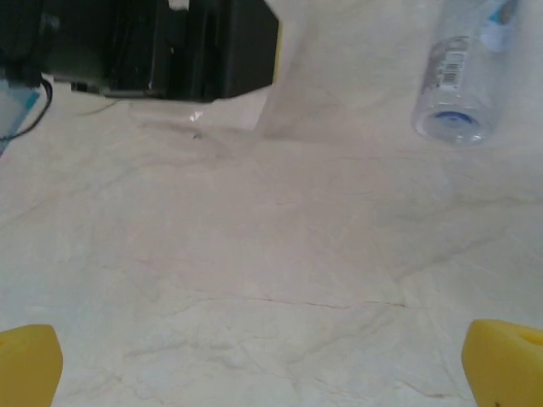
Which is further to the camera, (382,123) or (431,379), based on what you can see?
(382,123)

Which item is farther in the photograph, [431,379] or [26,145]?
[26,145]

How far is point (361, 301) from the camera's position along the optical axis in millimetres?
280

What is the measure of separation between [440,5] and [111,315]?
16.10 inches

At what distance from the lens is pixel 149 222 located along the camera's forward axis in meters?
0.401

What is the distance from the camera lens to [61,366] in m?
0.094

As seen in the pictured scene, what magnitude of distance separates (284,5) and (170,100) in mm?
288

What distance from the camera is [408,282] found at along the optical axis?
0.892ft

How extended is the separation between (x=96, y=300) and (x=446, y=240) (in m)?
0.314

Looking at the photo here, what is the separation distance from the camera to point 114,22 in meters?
0.176

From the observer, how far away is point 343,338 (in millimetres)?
274

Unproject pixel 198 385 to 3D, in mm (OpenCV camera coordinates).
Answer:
(-55, 136, 303)

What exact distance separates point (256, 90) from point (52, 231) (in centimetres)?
36.8

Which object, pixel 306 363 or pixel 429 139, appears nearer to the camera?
pixel 306 363

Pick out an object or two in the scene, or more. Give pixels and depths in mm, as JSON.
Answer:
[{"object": "blue-labelled bottle", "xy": [465, 56], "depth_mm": 278}]

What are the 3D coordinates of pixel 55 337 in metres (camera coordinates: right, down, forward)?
(-0.049, 0.030, 0.090)

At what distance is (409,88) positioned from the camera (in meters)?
0.337

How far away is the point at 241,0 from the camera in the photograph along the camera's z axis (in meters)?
0.189
